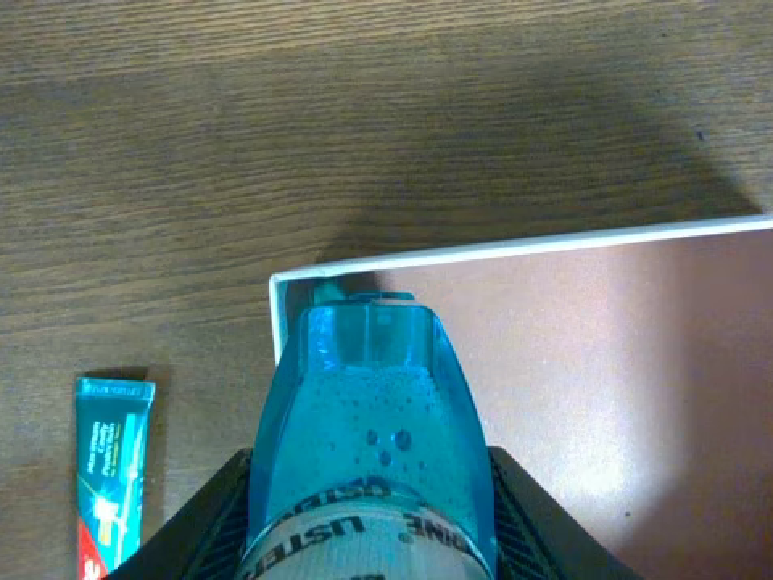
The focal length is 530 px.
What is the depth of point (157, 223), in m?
0.21
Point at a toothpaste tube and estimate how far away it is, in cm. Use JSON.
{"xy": [111, 401], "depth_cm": 21.1}
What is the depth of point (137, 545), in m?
0.21
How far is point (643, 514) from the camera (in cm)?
22.4
